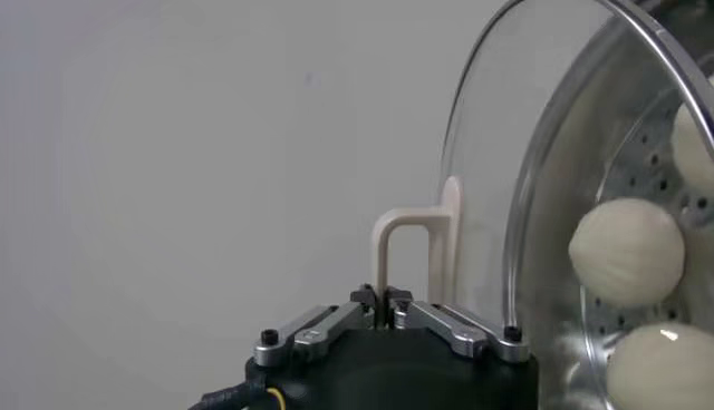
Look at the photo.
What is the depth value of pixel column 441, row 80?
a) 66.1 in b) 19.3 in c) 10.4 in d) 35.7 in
b
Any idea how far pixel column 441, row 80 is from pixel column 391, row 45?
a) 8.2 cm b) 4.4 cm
a
